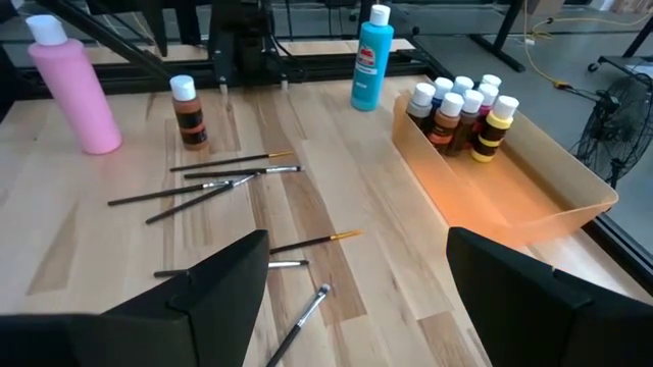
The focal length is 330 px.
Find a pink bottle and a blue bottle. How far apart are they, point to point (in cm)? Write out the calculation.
Pink bottle: at (57, 52), depth ≈ 34.5 cm
Blue bottle: at (374, 42), depth ≈ 49.5 cm
Offset across the image ≈ 36.2 cm
Depth offset = 49.5 - 34.5 = 15.0 cm
Straight-line distance = sqrt(offset across the image^2 + depth offset^2) = sqrt(36.2^2 + 15.0^2) = 39.2 cm
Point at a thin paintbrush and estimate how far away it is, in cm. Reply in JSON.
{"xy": [287, 152], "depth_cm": 47.8}
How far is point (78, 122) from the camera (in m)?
0.400
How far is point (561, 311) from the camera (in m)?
0.061
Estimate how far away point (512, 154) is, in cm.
51.5
